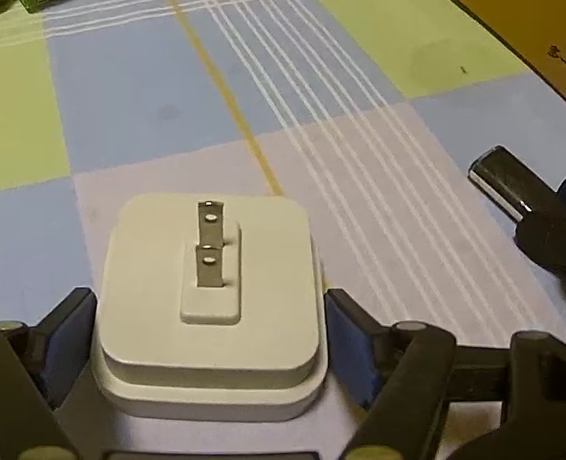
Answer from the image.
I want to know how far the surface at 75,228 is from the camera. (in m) 0.183 metres
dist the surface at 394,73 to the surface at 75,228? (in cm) 15.8 centimetres
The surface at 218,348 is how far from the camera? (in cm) 13.0 centimetres
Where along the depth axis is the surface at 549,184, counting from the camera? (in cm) 21.9 centimetres
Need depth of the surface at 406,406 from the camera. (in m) 0.079 metres
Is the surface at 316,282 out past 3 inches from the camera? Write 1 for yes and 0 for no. 1
